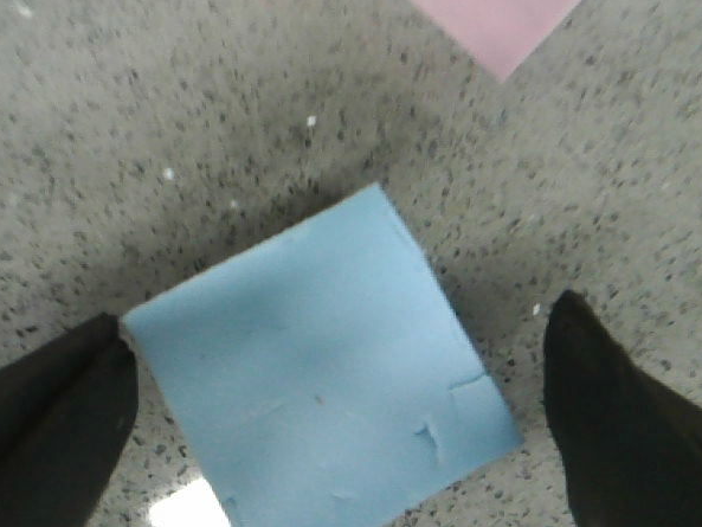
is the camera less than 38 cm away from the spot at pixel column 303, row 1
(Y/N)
Y

